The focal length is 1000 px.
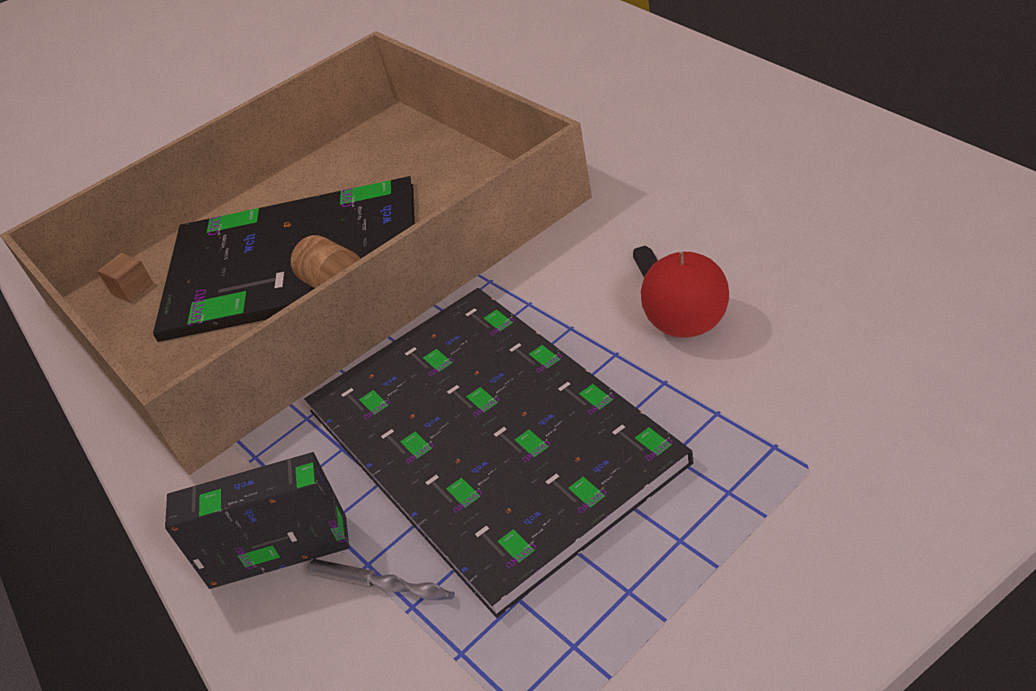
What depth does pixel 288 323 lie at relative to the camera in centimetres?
70.7

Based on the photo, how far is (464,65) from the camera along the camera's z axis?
1069mm

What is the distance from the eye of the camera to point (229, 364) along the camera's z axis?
689mm

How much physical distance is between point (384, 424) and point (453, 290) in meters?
0.154

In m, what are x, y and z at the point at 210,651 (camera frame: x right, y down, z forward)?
(-0.186, 0.185, 0.603)

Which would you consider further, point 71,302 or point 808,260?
point 71,302

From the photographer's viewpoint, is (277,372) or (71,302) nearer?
(277,372)

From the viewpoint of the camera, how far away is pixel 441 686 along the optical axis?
1.836ft

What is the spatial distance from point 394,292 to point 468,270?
71 mm

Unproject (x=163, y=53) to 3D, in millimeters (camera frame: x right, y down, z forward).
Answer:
(-436, -359, 1227)

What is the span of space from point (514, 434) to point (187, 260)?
38.6 cm

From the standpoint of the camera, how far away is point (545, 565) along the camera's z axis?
0.587m

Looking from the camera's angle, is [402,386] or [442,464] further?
[402,386]

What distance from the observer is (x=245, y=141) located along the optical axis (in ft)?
3.118

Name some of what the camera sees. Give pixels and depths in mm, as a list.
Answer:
- block (125, 277): 854 mm
- cylinder (320, 260): 770 mm

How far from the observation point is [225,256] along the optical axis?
87.4cm

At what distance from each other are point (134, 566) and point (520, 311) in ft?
3.332

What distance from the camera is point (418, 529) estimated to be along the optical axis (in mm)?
638
